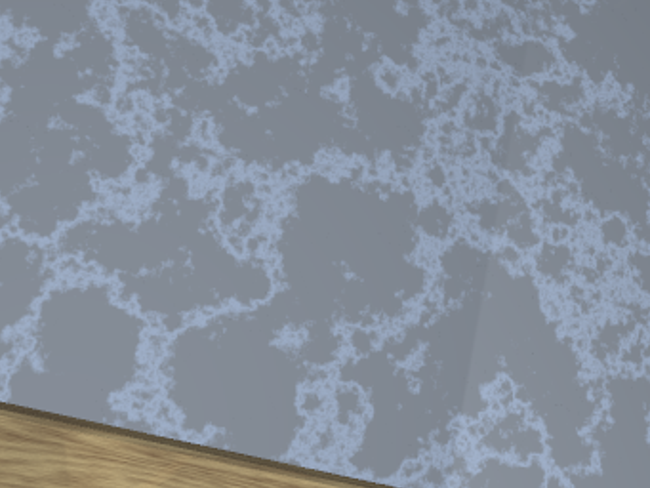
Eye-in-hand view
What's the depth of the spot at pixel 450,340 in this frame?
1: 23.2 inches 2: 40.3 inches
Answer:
2
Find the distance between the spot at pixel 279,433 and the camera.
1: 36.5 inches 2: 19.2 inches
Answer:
1
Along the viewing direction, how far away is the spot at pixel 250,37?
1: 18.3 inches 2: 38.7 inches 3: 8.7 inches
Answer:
2
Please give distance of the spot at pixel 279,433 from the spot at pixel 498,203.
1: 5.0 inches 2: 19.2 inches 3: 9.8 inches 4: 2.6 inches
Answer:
2
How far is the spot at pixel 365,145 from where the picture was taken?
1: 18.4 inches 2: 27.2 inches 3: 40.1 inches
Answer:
3
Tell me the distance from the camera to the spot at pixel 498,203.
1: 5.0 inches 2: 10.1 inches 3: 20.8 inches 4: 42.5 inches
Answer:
4
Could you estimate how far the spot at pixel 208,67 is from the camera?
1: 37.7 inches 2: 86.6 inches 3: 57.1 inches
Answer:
1
